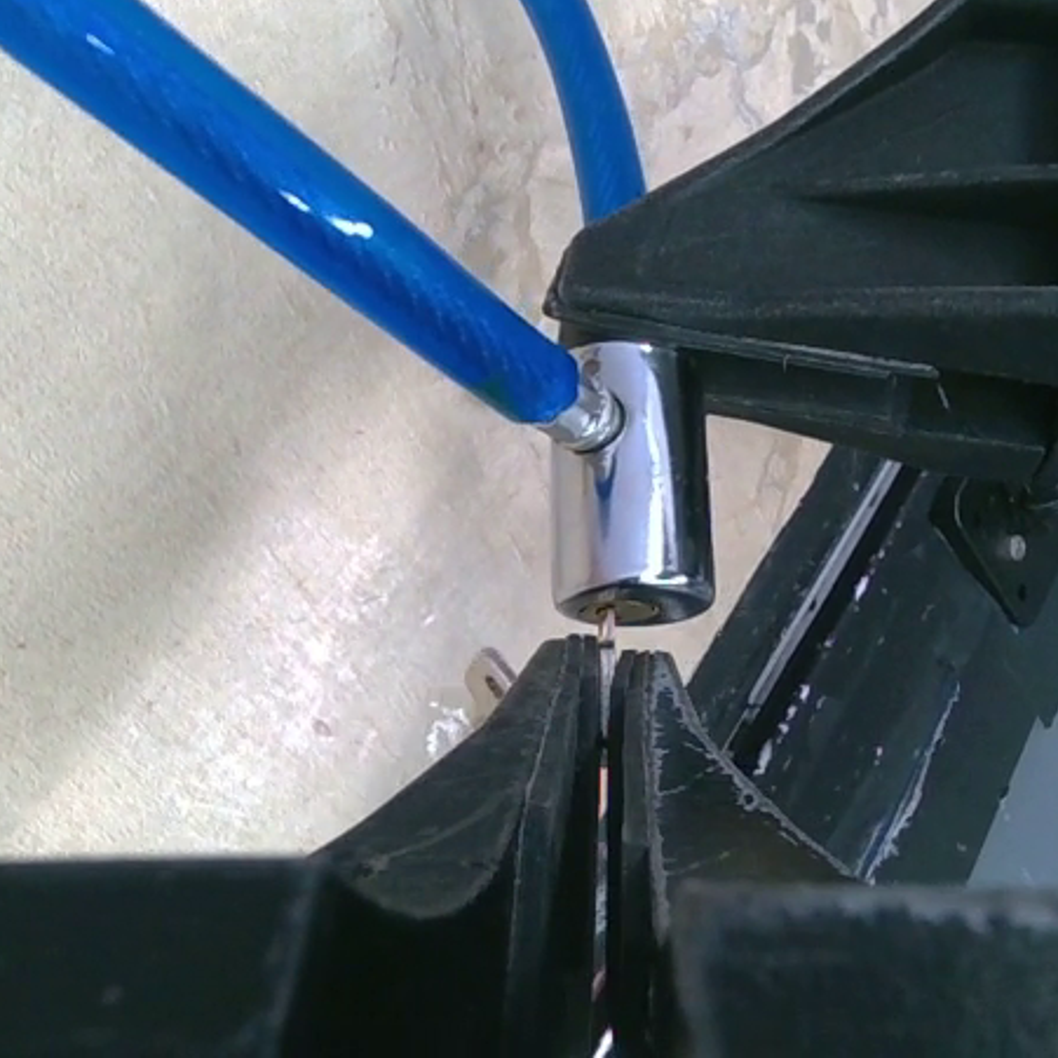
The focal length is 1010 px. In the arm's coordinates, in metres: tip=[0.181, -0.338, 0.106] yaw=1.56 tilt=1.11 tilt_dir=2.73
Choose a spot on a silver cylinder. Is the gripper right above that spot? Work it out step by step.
Silver cylinder: pixel (632, 493)
Where the gripper would land: (350, 653)
Offset right in the picture ~ -0.001 m
Offset up in the picture ~ 0.025 m
Picture right, in the arm's axes = (cos(yaw), sin(yaw)) = (cos(1.56), sin(1.56)) = (0.011, 1.000)
Picture up, in the arm's axes = (-sin(yaw), cos(yaw)) = (-1.000, 0.011)
Move = offset right * picture right + offset up * picture up = -0.001 * (0.011, 1.000) + 0.025 * (-1.000, 0.011) = (-0.025, -0.001) m
Target = tip + move = (0.181, -0.338) + (-0.025, -0.001) = (0.156, -0.339) m
Length of the move = sqrt((-0.025)**2 + (-0.001)**2) = 0.025 m
Lined up (within 0.02 m)? 0.025 >= 0.02, so no
